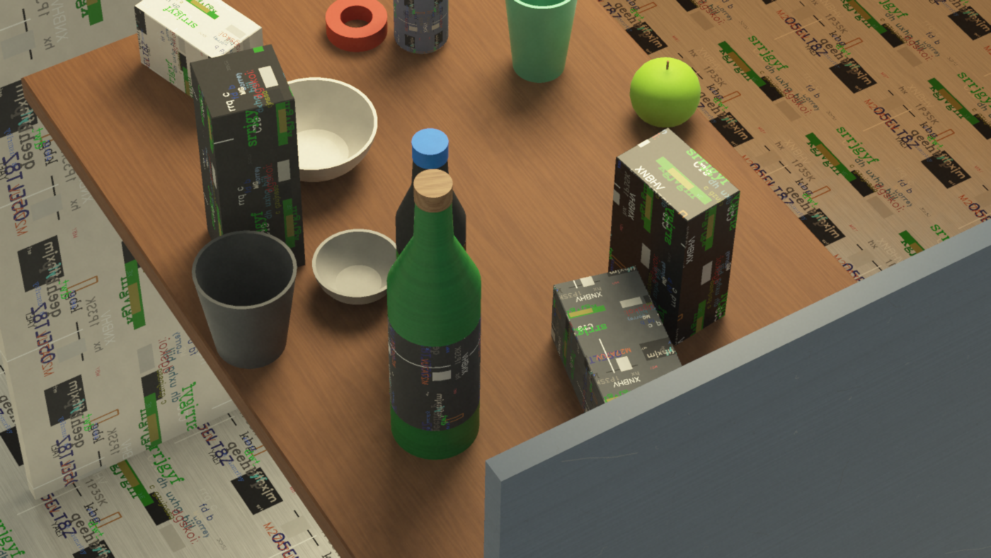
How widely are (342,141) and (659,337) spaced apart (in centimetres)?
41.0

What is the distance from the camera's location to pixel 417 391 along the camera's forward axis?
2.109 metres

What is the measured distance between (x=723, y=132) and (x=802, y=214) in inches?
7.46

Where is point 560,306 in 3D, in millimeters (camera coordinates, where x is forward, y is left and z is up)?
(2207, -56, -23)

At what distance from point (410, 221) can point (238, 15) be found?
0.382 m

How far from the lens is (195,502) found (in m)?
3.288

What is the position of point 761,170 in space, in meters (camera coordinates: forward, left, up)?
(3.687, -0.382, 0.156)

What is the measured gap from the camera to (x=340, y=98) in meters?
2.415

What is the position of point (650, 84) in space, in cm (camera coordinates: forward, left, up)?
(239.6, -14.4, 18.1)

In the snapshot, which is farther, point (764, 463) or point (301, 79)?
point (301, 79)

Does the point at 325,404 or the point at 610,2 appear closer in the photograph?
the point at 325,404

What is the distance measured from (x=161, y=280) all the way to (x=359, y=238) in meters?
0.181

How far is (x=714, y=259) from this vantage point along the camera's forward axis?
2207 millimetres

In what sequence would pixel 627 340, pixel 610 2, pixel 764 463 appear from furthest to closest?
pixel 610 2
pixel 627 340
pixel 764 463

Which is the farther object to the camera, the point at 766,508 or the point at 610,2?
the point at 610,2

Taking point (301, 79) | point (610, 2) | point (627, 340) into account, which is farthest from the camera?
point (610, 2)

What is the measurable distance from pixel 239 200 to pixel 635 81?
0.416 m

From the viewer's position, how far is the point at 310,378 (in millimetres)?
2231

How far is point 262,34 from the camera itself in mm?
2515

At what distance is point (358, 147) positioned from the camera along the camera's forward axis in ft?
7.863

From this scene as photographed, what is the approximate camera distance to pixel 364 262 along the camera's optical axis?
91.06 inches

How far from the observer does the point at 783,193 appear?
3.658 metres

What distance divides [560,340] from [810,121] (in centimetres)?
159.6
